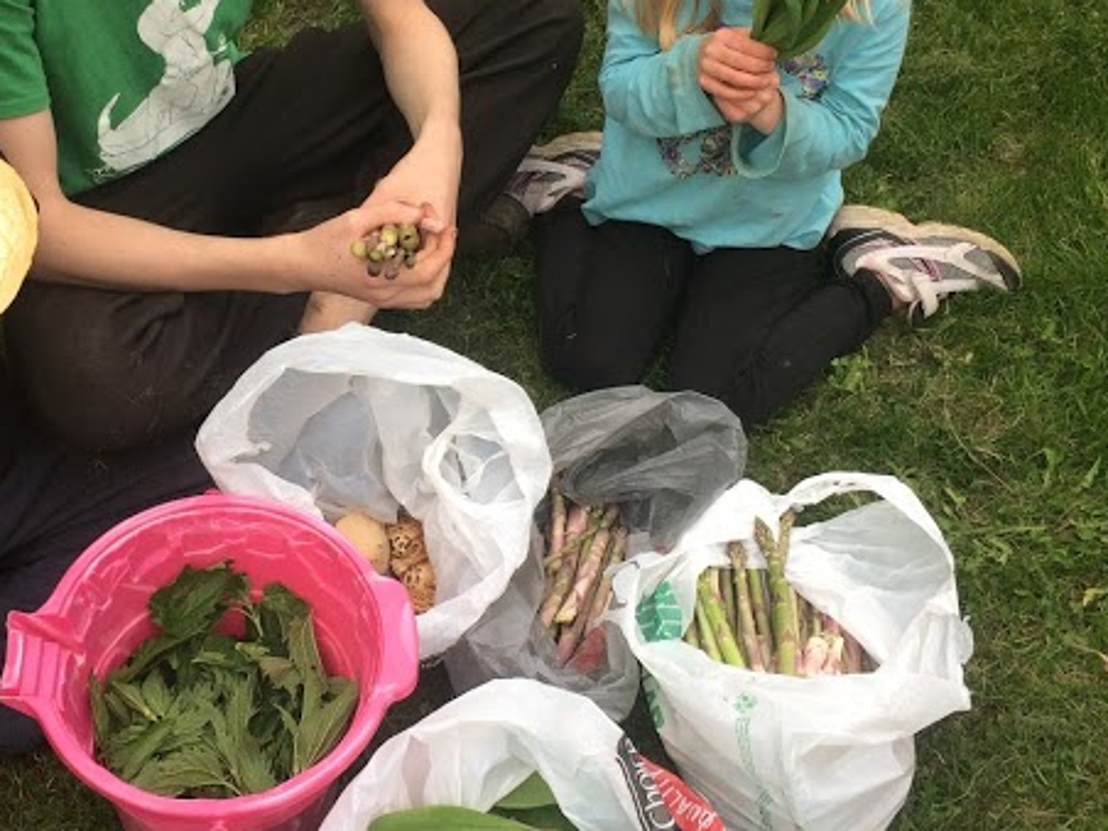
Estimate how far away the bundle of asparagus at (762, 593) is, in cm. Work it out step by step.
Opposite edges: (683, 637), (852, 637)
True size ≈ 24.9 cm
Size in the image = 852 - 683 = 169 px
Focal length ≈ 1480 px
Distance = focal length * true size / size in the image = 1480 * 24.9 / 169 = 218.1 cm
